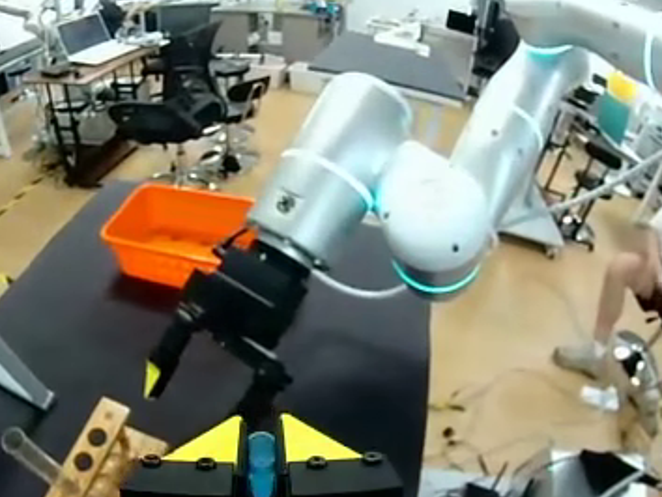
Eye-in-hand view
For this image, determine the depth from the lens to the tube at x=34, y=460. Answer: Approx. 7.8 inches
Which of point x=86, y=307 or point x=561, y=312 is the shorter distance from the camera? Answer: Point x=86, y=307
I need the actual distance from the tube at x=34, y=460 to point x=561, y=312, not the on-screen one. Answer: Approx. 85.4 inches
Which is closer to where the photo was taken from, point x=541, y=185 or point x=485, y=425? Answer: Point x=485, y=425
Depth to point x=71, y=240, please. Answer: Approx. 24.5 inches
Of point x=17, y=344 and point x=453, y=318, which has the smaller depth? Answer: Point x=17, y=344
